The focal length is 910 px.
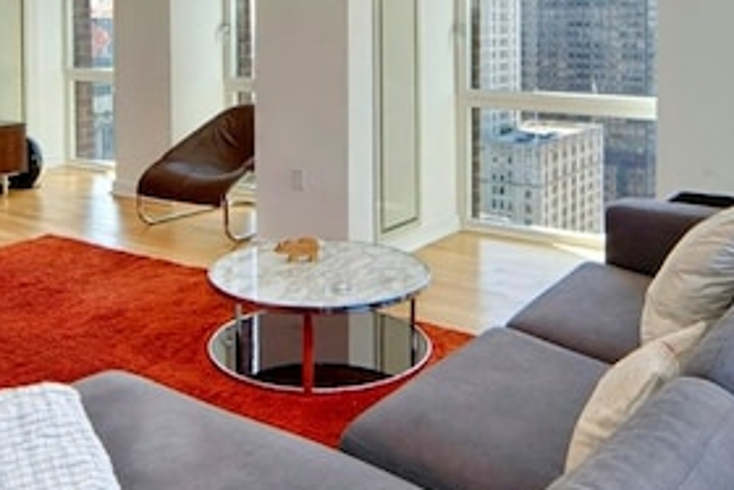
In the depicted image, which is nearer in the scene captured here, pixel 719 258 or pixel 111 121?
pixel 719 258

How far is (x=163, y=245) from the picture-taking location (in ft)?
17.3

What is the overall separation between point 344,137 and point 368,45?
505mm

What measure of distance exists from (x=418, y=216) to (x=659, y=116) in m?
1.49

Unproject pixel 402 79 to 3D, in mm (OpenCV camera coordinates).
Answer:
(198, -932, 5033)

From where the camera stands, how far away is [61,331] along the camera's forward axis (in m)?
3.80

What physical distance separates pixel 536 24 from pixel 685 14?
118cm

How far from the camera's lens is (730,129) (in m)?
4.28

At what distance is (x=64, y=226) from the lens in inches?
223

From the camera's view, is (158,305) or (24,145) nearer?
(158,305)

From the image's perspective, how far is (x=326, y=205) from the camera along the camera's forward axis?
15.8 ft

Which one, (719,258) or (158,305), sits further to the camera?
(158,305)

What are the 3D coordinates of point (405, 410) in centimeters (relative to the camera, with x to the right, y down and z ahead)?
(8, 36, 211)

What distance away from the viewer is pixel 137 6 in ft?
20.8

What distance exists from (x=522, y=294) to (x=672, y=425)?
10.4 feet

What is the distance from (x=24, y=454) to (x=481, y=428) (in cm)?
93

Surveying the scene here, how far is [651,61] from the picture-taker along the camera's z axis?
4.96 meters

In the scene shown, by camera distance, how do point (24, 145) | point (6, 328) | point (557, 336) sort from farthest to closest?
point (24, 145), point (6, 328), point (557, 336)

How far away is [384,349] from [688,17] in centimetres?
220

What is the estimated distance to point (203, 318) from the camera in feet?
13.0

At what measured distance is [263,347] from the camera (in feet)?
11.5

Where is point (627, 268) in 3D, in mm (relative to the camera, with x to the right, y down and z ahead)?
(904, 71, 3247)

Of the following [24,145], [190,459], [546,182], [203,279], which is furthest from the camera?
[24,145]
